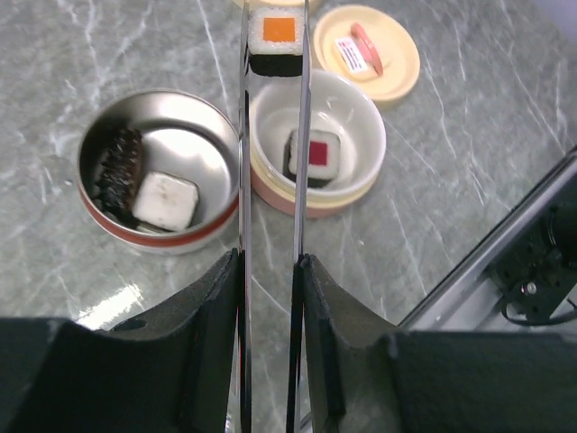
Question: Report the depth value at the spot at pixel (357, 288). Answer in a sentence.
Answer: It's about 0.303 m away.

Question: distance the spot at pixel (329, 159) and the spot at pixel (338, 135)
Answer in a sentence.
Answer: It comes to 0.042 m.

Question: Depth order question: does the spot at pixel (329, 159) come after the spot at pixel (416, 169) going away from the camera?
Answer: No

